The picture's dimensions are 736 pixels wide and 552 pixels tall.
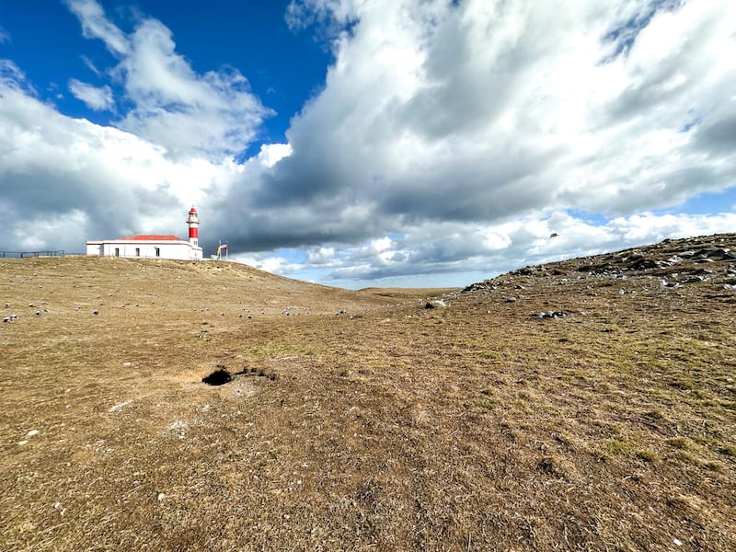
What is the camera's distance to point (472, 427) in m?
6.91

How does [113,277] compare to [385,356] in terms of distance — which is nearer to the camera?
[385,356]

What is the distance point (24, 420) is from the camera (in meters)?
7.16

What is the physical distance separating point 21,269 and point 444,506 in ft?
192

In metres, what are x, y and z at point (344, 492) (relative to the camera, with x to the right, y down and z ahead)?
(-0.41, 3.79, 5.12)

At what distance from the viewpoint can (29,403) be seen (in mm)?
7988

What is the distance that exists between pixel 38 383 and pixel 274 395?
7659 mm

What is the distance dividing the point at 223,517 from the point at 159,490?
4.94ft

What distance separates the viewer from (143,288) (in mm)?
36344

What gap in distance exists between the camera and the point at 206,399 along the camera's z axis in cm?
873

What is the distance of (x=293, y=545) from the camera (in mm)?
4129

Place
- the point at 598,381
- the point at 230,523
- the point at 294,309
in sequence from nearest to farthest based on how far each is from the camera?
the point at 230,523
the point at 598,381
the point at 294,309

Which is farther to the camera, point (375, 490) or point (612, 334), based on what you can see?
point (612, 334)

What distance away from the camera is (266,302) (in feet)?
128

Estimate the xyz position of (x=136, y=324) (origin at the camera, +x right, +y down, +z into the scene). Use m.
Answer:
(-15.41, 3.22, 19.48)

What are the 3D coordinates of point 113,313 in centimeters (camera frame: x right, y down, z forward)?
(-1939, 284, 2230)

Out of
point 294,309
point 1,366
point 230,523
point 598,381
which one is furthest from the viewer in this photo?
point 294,309

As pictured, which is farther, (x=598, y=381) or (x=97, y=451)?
(x=598, y=381)

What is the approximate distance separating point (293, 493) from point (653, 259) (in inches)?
1301

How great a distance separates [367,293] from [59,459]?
64583mm

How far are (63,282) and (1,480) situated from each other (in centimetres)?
3921

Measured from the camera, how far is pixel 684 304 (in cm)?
1436

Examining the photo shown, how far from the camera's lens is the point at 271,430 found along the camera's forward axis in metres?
7.10
